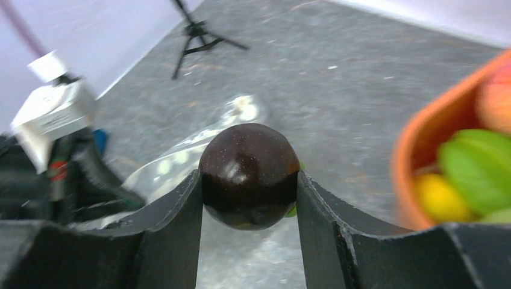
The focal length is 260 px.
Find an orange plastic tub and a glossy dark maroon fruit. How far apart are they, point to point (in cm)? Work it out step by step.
Orange plastic tub: pixel (448, 117), depth ≈ 22.7 cm
Glossy dark maroon fruit: pixel (249, 165), depth ≈ 13.0 cm
Offset in the image plane ≈ 17.6 cm
Depth offset = 22.7 − 13.0 = 9.7 cm
Distance = √(offset in the image plane² + depth offset²) = √(17.6² + 9.7²) = 20.1 cm
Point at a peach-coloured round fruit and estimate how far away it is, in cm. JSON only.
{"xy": [494, 103], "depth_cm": 20.6}
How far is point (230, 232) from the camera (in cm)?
40.0
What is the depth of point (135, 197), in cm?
31.3
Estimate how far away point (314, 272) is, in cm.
10.2
